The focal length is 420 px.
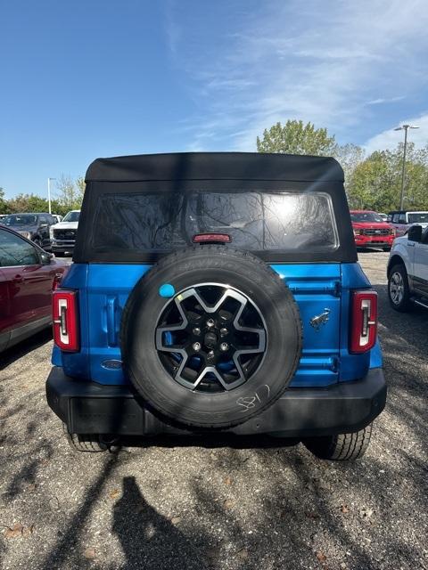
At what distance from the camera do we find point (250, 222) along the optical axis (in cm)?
249

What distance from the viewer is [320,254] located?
236 cm

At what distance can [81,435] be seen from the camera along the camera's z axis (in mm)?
2801

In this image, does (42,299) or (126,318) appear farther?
(42,299)

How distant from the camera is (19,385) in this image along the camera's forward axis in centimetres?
421

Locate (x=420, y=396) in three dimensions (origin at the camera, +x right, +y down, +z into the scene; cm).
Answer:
(189, 103, 383)

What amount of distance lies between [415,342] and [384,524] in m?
3.71

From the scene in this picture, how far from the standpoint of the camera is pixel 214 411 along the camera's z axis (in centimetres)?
216

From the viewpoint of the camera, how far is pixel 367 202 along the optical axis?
157 feet

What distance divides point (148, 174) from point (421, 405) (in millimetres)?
3032

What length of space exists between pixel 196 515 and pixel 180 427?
1.68 ft

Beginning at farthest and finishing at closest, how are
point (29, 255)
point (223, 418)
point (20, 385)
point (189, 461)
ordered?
point (29, 255) > point (20, 385) > point (189, 461) > point (223, 418)

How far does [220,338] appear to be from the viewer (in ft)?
7.16

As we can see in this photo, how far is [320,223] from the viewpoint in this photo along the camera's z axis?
8.14 feet

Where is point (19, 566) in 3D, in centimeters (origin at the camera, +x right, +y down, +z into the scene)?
(-93, 135, 200)

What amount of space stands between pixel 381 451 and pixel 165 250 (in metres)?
2.10

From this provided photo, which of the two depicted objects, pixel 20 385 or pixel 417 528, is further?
pixel 20 385

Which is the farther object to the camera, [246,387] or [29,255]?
[29,255]

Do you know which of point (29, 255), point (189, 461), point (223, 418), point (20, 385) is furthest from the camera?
point (29, 255)

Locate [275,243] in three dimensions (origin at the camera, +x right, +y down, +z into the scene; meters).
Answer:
(0.36, -0.24, 2.45)

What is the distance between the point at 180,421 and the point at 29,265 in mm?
3594

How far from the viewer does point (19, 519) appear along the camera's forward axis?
2326 millimetres

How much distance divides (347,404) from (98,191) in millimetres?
1881
